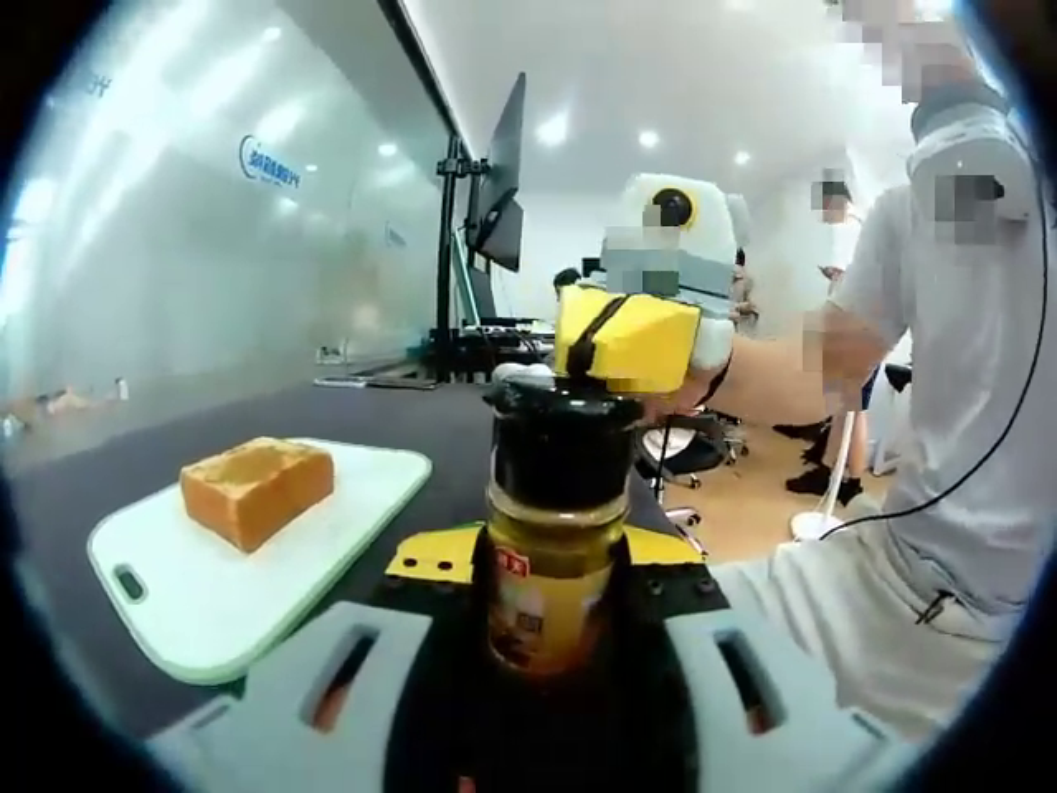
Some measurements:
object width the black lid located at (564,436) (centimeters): 3
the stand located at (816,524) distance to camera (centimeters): 112
